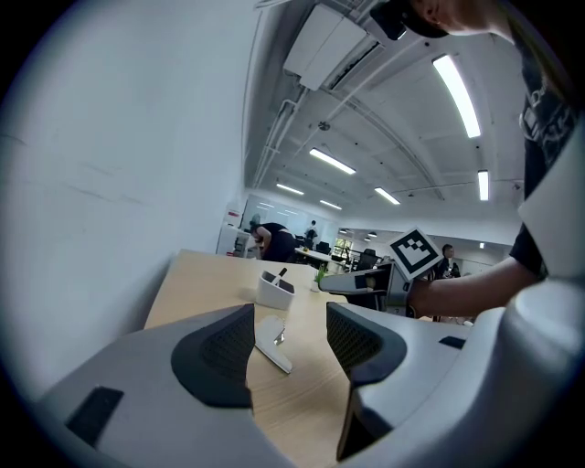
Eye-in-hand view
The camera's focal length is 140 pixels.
> What's the as-the-crow-flies distance from the clip seen at [270, 336] to the spot at [261, 339], in inches?
~0.8 inches.
> How far is the spot at [265, 331] from the spot at [341, 318], in inches?
~11.3 inches.
> Measure how far the spot at [333, 161] and the spot at [196, 206] are from each other. Answer in inches.
~115.6 inches.
> Check which of the spot at [341, 318] and the clip seen at [270, 336] is farther from the camera.
The clip seen at [270, 336].
> Estimate the distance that separates the spot at [192, 195] and the spot at [338, 198]. Answer in inches.
~227.6 inches.
> Which of the two, the spot at [338, 198] or the spot at [196, 206], is further from the camera?
The spot at [338, 198].
